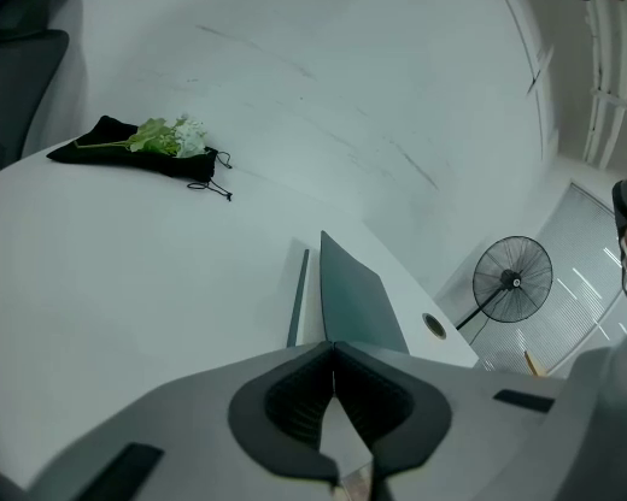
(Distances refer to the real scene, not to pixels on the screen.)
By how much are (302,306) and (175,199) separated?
0.246 metres

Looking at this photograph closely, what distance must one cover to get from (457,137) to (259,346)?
96.1 cm

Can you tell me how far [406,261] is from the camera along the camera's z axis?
1003 millimetres

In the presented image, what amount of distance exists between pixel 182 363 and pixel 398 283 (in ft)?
1.344

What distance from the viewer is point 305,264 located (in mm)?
272

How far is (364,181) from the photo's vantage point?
0.609 meters

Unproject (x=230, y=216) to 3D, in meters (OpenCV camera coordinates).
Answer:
(-0.132, -0.055, 0.280)

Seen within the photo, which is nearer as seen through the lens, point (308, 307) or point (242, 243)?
point (308, 307)

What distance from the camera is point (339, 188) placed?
603 millimetres

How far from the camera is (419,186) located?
68.2 cm

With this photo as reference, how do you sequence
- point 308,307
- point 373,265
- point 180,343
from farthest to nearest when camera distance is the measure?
1. point 373,265
2. point 308,307
3. point 180,343

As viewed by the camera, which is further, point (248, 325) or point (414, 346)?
point (414, 346)

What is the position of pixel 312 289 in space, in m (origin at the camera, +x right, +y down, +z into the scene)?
(-0.001, 0.050, 0.232)

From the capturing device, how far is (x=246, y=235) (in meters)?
0.261

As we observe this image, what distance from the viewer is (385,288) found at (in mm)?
337

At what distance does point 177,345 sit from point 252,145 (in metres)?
0.495

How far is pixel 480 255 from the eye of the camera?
4.509ft

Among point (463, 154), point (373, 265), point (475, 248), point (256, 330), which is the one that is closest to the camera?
point (256, 330)

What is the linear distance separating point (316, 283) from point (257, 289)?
0.274ft

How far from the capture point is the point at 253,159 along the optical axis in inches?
18.72

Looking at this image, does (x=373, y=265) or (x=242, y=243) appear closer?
(x=242, y=243)

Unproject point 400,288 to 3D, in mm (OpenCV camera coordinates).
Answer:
(195, 85, 378)

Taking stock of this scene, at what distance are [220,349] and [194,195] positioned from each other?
0.841 ft
